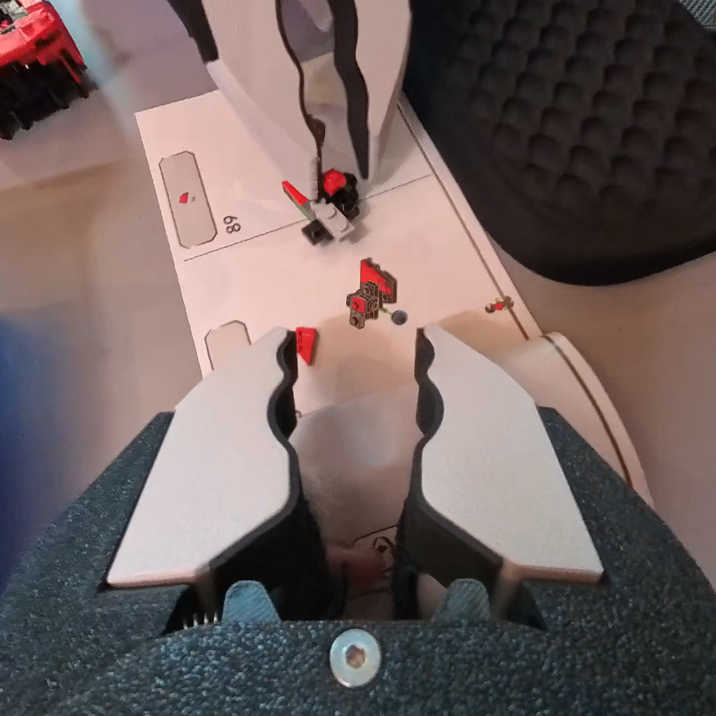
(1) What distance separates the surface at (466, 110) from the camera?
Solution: 18.1 centimeters
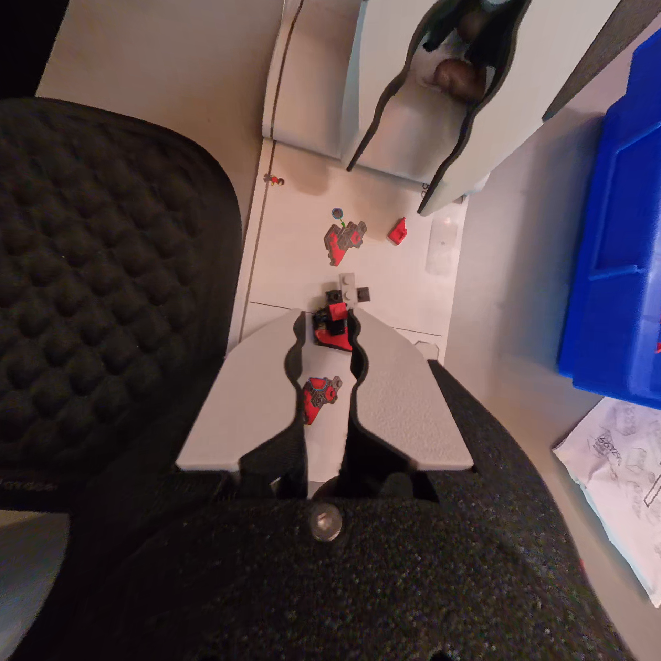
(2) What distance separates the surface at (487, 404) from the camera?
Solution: 17.6 centimeters
